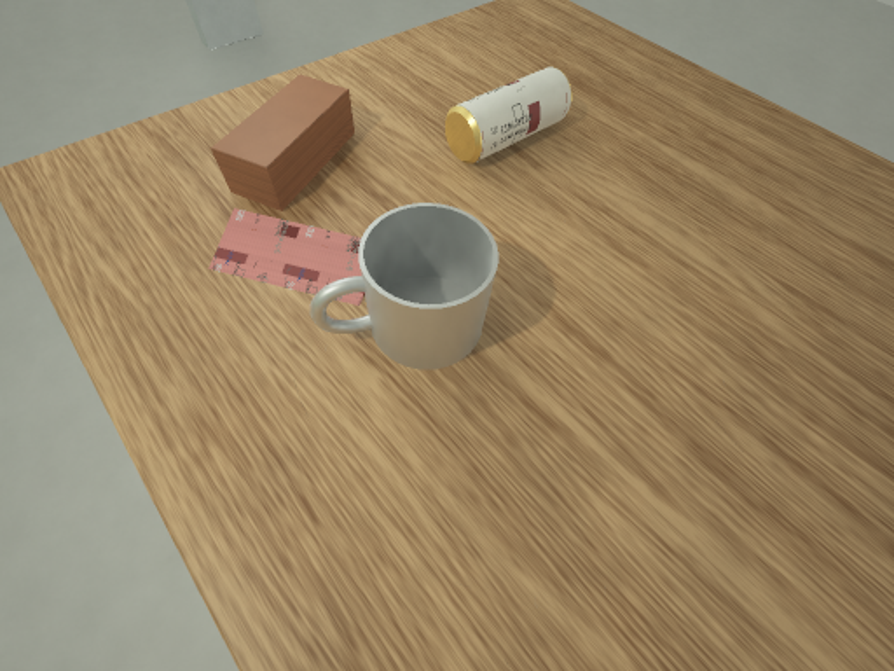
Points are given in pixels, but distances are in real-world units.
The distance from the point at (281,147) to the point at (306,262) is 4.0 inches.
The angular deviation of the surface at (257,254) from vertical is 72°.
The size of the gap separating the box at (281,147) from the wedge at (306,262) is 0.9 inches.
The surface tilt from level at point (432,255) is 90°.
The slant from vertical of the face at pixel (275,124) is 90°.
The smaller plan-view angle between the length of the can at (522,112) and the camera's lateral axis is 39°.
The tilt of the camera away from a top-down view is 31°.
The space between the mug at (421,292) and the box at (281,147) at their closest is 5.0 inches.
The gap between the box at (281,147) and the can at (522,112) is 3.7 inches.
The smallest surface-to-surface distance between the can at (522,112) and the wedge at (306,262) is 5.5 inches.
